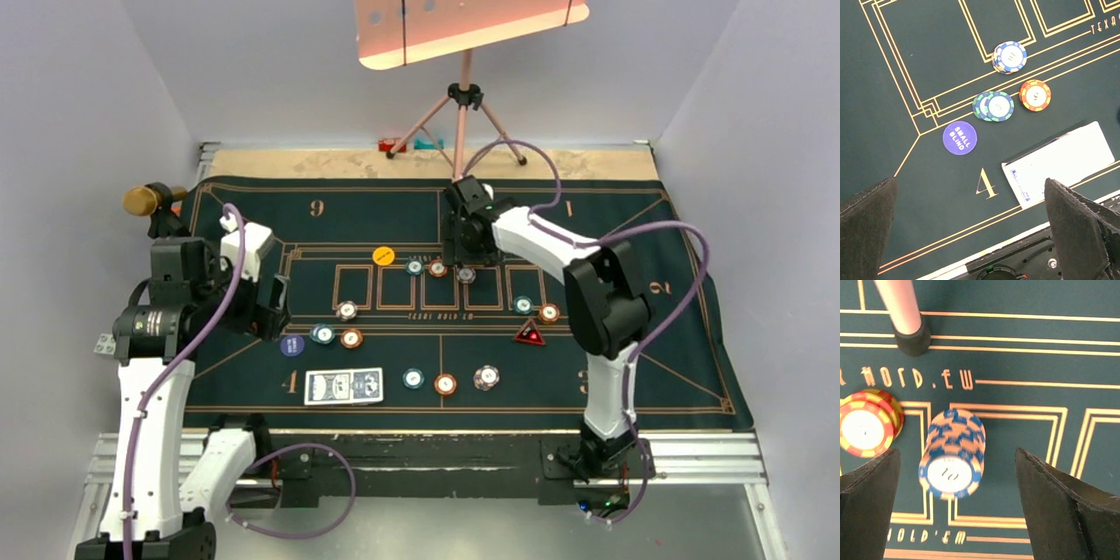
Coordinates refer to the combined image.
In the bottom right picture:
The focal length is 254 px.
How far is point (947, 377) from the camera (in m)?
0.162
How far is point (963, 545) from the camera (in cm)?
22.3
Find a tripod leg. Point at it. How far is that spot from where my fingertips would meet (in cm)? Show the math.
Where the fingertips would meet: at (955, 468), depth ≈ 14.8 cm
Tripod leg: at (905, 315), depth ≈ 11.2 cm
Forward = object depth - fingertip depth = 11.2 - 14.8 = -3.6 cm
Right of the fingertips ≈ -2.2 cm
Down from the fingertips ≈ -7.4 cm
Total distance = √(forward² + right² + down²) = √((-3.6)² + (-2.2)² + (-7.4)²) = 8.5 cm
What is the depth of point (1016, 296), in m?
0.142
